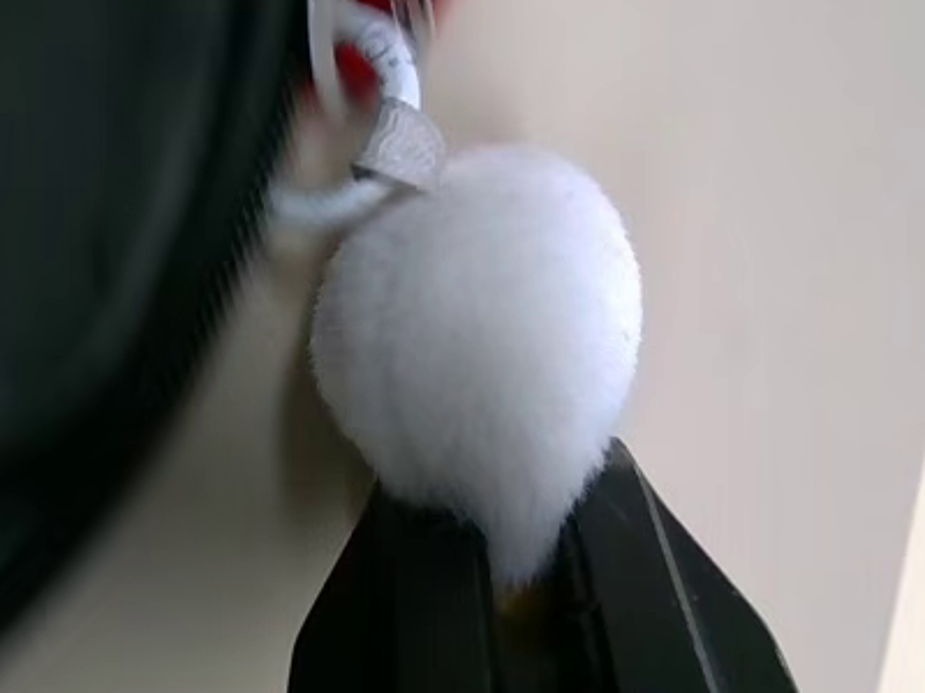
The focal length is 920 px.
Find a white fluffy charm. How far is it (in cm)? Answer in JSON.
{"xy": [472, 329], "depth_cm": 7.0}
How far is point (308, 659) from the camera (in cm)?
6.6
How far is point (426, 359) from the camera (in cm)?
7.1
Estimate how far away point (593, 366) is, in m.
0.072
